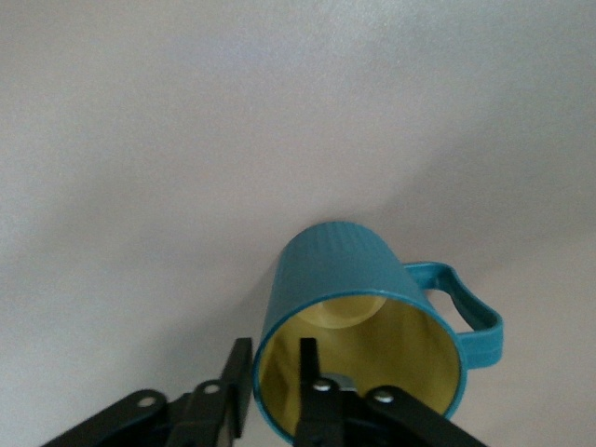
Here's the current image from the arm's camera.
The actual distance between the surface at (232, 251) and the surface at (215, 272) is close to 2 cm.
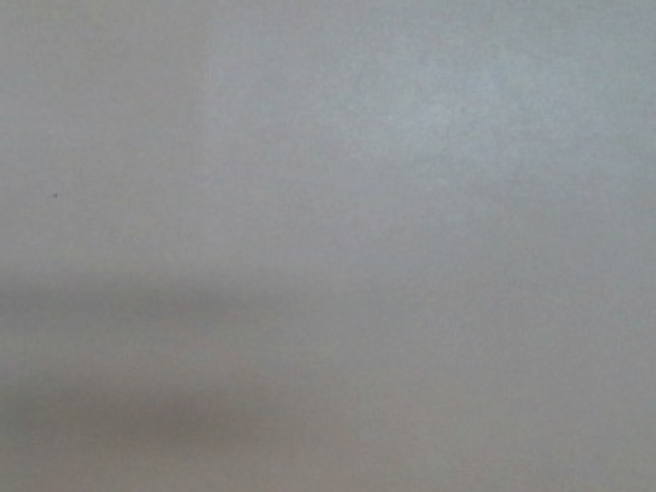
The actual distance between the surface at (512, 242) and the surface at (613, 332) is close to 10 cm.
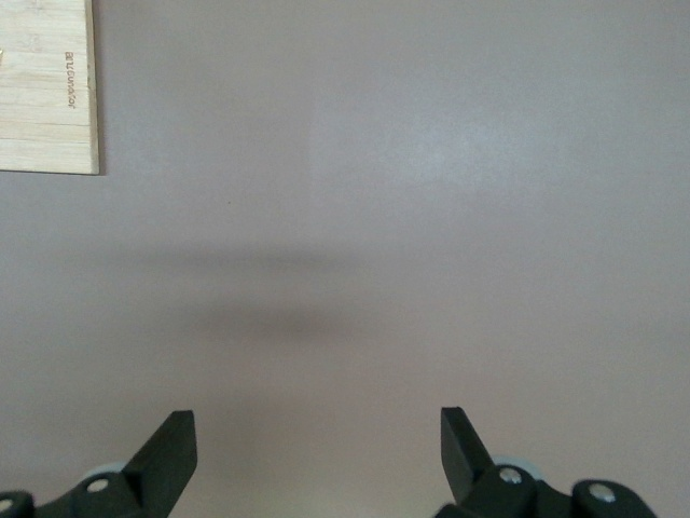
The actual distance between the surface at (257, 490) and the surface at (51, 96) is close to 64 cm.
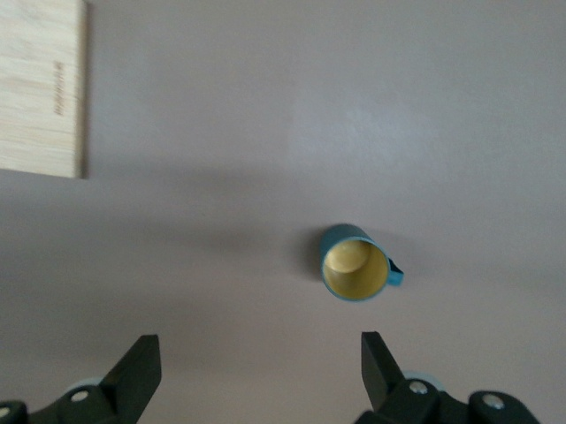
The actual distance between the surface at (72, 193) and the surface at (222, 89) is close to 27 cm.
